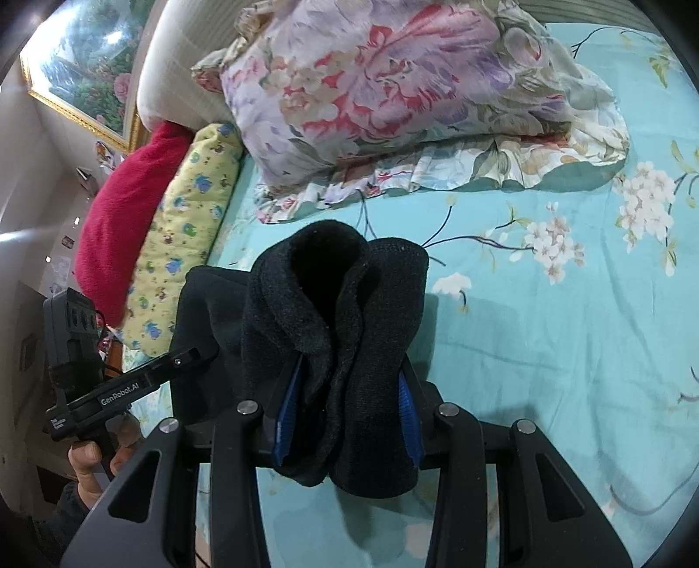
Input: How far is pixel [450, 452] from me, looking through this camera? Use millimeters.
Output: It's roughly 57 mm from the lens.
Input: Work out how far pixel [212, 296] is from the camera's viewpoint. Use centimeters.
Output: Somewhere near 20.7 cm.
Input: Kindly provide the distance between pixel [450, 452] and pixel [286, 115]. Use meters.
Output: Estimated: 0.295 m.
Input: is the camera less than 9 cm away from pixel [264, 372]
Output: No.
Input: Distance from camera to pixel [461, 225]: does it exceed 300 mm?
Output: No.
